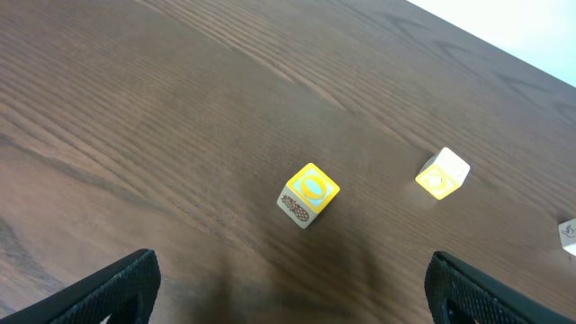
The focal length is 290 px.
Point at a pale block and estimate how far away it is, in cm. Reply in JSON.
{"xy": [442, 174], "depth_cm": 25.1}
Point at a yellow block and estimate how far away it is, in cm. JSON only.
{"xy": [307, 194], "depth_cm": 19.6}
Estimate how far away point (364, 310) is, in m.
0.195
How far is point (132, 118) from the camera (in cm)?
22.6
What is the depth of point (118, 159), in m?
0.205
